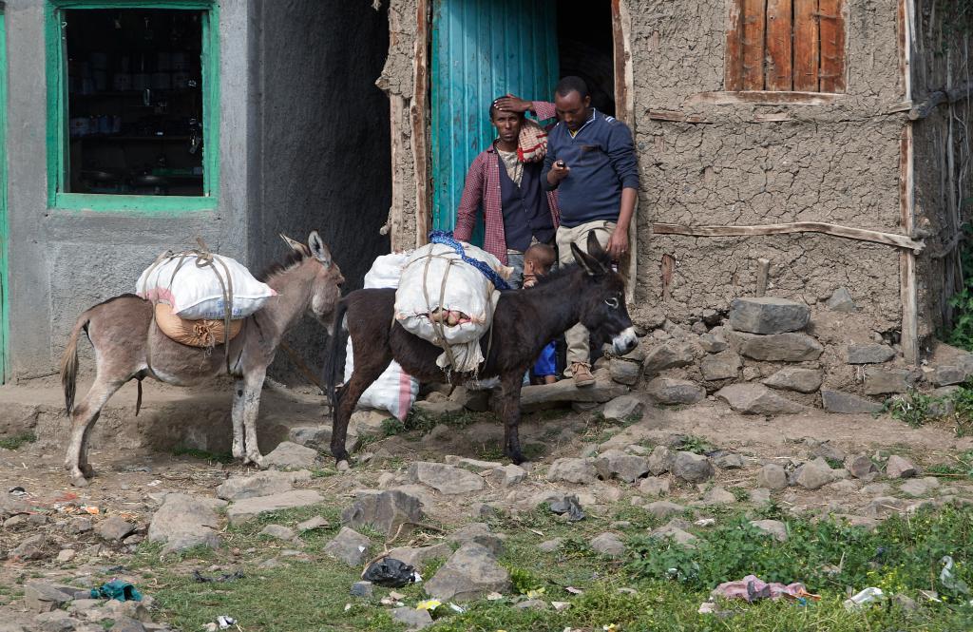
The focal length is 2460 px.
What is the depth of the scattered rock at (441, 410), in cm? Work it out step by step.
Edges: (413, 409), (463, 409)
Real span ≈ 34.9 cm
Apparent span = 463 - 413 = 50 px
Depth = focal length * real span / apparent span = 2460 * 34.9 / 50 = 1717.1 cm
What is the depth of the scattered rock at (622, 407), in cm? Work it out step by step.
Edges: (601, 412), (643, 406)
Real span ≈ 27.4 cm
Apparent span = sqrt((643 - 601)^2 + (412 - 406)^2) = 42 px
Depth = focal length * real span / apparent span = 2460 * 27.4 / 42 = 1604.9 cm
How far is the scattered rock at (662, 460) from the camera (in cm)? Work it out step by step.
Edges: (659, 445), (659, 475)
Real span ≈ 16.7 cm
Apparent span = 475 - 445 = 30 px
Depth = focal length * real span / apparent span = 2460 * 16.7 / 30 = 1369.4 cm
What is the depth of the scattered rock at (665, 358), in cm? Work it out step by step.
Edges: (643, 363), (692, 350)
Real span ≈ 33.5 cm
Apparent span = sqrt((692 - 643)^2 + (363 - 350)^2) = 51 px
Depth = focal length * real span / apparent span = 2460 * 33.5 / 51 = 1615.9 cm
